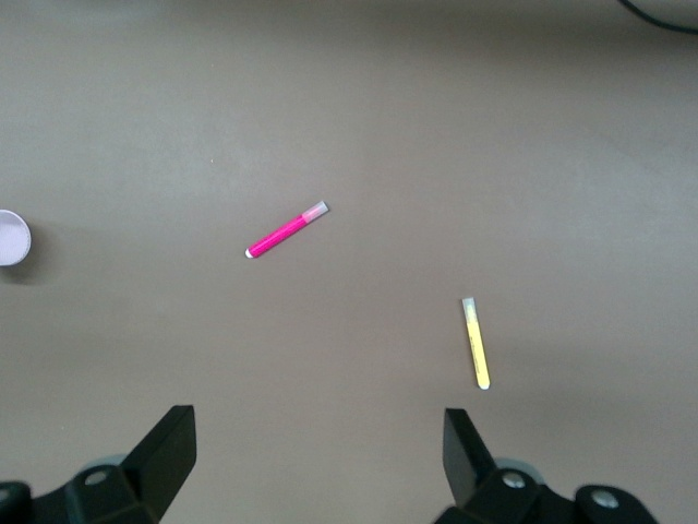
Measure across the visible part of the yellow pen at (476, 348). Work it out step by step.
Real span ≈ 13.5 cm
Opposite edges: (467, 298), (485, 389)
Apparent span = √((485 − 467)² + (389 − 298)²) = 93 px
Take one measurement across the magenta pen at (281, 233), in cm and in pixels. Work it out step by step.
Real span ≈ 13.5 cm
Opposite edges: (246, 256), (325, 205)
Apparent span = √((325 − 246)² + (256 − 205)²) = 94 px
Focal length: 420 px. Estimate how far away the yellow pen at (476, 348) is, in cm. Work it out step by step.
Depth = focal length × real span / apparent span = 420 × 13.5 / 93 = 61.0 cm
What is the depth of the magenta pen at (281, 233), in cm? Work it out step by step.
Depth = focal length × real span / apparent span = 420 × 13.5 / 94 = 60.3 cm
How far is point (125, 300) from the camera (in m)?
0.628
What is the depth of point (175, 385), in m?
0.632
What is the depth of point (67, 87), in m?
0.612
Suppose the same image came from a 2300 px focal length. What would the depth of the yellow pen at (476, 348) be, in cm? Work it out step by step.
Depth = focal length × real span / apparent span = 2300 × 13.5 / 93 = 333.9 cm
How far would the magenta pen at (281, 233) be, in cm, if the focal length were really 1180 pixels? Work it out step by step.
Depth = focal length × real span / apparent span = 1180 × 13.5 / 94 = 169.5 cm
